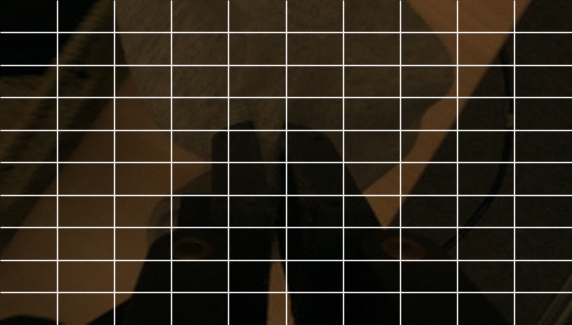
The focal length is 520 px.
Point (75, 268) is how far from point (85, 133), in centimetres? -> Somewhere around 8.5 cm.
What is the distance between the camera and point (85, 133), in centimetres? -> 30.3 cm.
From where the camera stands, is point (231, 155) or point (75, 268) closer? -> Point (231, 155), by the look of it.
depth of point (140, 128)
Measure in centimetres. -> 31.5 cm or so.
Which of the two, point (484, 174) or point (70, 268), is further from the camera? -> Point (484, 174) is further.
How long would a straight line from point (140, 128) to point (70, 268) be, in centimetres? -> About 9.7 cm apart.
